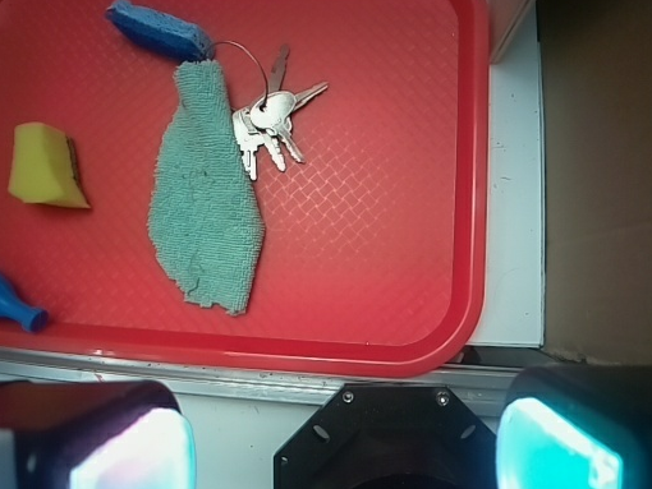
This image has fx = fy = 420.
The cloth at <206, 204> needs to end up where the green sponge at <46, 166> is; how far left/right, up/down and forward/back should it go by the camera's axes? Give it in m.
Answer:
0.10 to the left, 0.02 up, 0.02 back
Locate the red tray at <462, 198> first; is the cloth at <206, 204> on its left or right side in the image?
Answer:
left
